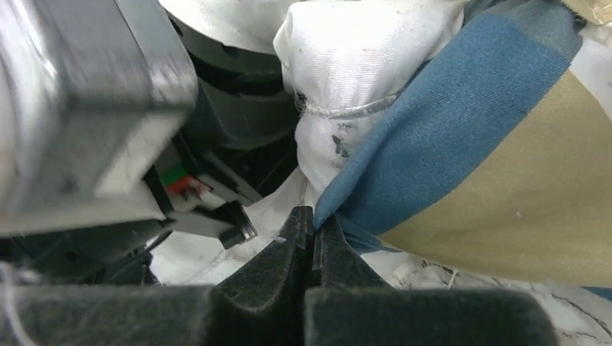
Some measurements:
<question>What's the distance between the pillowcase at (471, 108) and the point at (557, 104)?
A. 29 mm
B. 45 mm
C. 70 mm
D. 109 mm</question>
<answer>A</answer>
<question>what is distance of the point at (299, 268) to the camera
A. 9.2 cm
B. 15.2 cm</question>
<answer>A</answer>
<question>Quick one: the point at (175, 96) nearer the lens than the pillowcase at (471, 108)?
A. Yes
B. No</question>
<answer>A</answer>
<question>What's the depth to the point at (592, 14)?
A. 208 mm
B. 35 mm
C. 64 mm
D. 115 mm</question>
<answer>D</answer>
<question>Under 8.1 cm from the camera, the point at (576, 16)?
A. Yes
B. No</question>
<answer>B</answer>
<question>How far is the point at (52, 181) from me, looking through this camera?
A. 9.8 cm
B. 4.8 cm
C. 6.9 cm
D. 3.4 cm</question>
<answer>C</answer>
